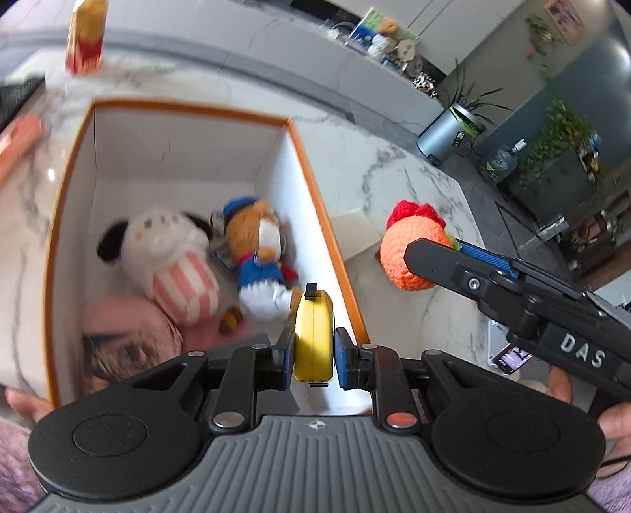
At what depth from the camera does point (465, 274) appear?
14.3 cm

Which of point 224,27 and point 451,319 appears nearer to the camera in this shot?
point 451,319

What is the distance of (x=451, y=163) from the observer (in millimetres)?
1937

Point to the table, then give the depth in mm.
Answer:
[414, 174], 661 mm

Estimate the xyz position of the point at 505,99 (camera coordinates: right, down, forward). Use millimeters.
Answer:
(1480, -1313, 1662)

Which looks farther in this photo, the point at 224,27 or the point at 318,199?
the point at 224,27

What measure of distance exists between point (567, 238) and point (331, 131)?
12.863 feet

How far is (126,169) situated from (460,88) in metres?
2.12

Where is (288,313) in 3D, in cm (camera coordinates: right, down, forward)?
(-2.3, 3.9, 25.1)

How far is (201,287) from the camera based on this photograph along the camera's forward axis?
0.715 feet

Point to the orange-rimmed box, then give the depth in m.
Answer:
(316, 190), 0.262 m

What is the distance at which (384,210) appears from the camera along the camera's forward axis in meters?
0.52

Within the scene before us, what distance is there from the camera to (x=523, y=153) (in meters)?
1.98

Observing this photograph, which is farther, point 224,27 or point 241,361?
point 224,27

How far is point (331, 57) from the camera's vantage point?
134.9 cm

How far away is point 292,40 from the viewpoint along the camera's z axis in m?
1.25

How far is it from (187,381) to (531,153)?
2.87 meters

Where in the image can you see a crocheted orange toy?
(398, 244)

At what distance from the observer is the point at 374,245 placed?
44.8cm

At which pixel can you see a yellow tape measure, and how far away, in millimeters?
(314, 336), 133 millimeters

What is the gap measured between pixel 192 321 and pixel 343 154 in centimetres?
44.5
